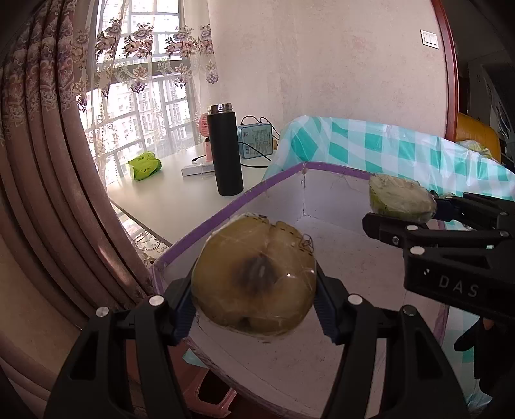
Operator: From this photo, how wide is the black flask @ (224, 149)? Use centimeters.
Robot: 6.2 cm
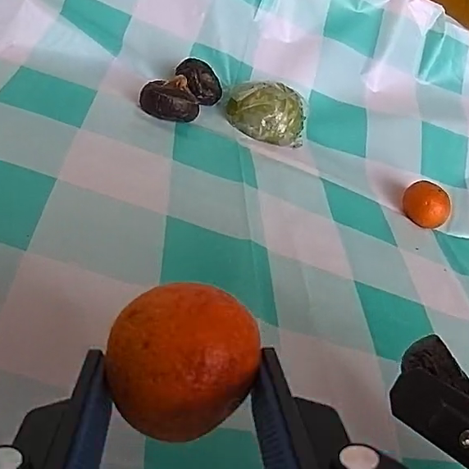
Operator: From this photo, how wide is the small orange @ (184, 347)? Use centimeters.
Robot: 3.7 cm
